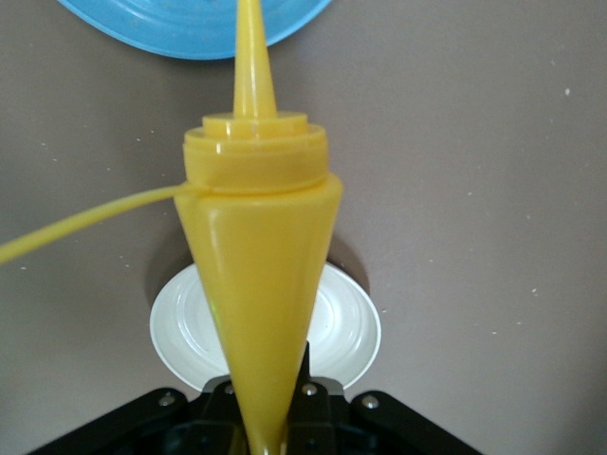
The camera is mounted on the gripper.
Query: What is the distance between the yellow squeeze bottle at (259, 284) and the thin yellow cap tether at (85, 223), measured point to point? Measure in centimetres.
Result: 22 cm
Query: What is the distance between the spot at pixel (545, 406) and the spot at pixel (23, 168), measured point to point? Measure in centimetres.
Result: 58 cm
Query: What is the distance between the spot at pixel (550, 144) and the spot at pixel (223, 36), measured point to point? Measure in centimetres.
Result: 23 cm
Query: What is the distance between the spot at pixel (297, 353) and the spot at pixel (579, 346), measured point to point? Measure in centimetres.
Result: 39 cm
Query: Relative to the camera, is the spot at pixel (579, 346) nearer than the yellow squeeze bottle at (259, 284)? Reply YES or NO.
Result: NO
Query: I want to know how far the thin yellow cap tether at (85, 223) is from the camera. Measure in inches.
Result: 11 in
